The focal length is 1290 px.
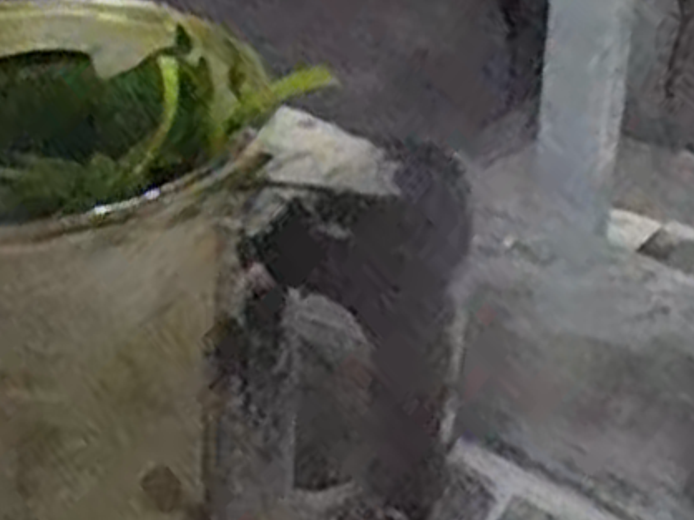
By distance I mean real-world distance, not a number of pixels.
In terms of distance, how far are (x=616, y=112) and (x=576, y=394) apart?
0.234 m

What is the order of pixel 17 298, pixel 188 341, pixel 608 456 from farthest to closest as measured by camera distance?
pixel 608 456, pixel 188 341, pixel 17 298

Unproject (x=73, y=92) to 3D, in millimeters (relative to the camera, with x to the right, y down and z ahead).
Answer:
(-90, -55, 418)

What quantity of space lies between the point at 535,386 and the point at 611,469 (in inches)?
3.08

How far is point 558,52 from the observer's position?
0.869 meters

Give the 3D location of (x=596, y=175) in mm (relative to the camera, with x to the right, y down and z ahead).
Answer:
(172, -59, 911)

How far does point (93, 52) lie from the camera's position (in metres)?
0.412

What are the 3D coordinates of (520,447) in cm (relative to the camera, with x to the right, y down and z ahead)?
(9.0, 9.8, 69.4)

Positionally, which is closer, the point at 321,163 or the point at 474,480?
the point at 321,163

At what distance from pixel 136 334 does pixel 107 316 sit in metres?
0.011

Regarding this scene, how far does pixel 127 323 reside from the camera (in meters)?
0.322

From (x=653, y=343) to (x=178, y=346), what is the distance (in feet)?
1.702

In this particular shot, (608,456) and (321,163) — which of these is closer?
(321,163)

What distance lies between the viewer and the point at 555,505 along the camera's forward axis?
702 mm

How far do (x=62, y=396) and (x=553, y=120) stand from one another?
622 millimetres

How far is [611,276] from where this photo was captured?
32.80 inches

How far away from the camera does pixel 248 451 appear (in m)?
0.371

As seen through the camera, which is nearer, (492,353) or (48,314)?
(48,314)

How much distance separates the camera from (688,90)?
2.614 m

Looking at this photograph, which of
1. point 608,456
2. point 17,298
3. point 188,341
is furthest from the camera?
point 608,456

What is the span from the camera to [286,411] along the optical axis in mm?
370

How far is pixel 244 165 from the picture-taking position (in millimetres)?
320
